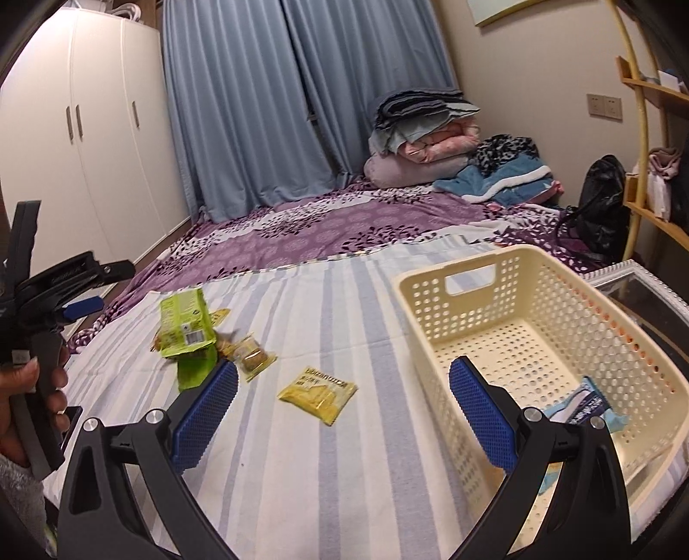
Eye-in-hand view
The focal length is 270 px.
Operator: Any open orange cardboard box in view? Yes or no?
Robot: No.
Operator: Say which is nearer to the lens: the surface at (276, 136) or the surface at (215, 246).
Robot: The surface at (215, 246).
Operator: Find the basket and give the pixel. If it isn't there, say "unknown".
Robot: (508, 275)
Operator: At what distance from the camera does the striped sheet located at (310, 474) appear? If it isn't there, say "unknown".
Robot: About 19.9 cm.
